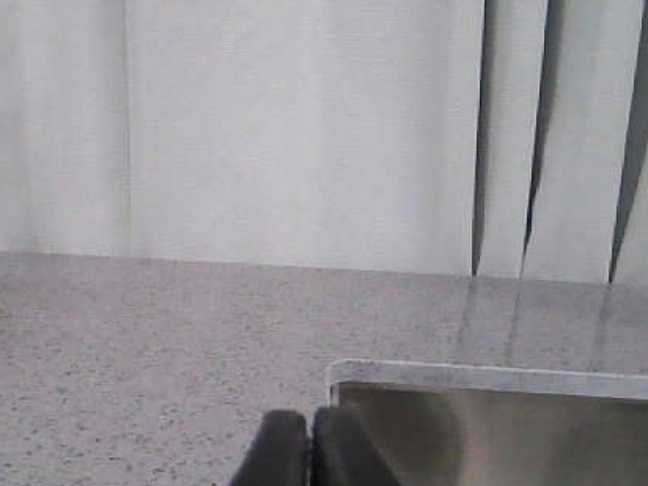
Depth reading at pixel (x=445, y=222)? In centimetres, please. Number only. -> 63.1
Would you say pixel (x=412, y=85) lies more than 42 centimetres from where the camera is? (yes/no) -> yes
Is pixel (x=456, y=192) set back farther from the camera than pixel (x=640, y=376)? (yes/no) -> yes
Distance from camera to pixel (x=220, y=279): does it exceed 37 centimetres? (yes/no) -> yes
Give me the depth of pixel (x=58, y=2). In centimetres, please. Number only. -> 56.8
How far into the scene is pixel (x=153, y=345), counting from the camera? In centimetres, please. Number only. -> 47.0
